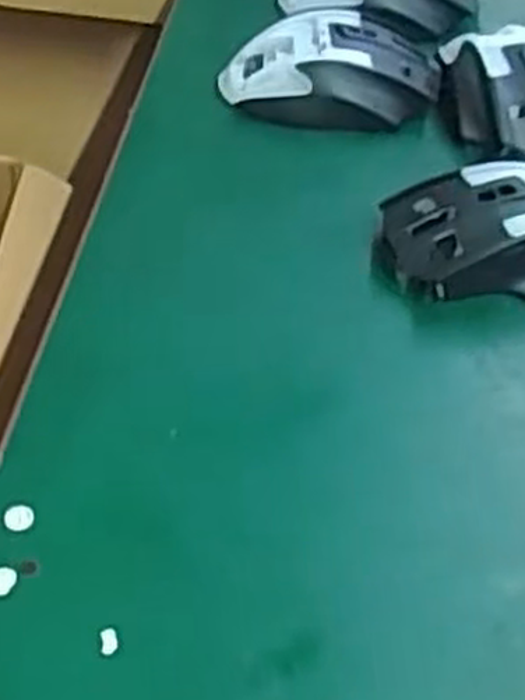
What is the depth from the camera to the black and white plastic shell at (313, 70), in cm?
57.0
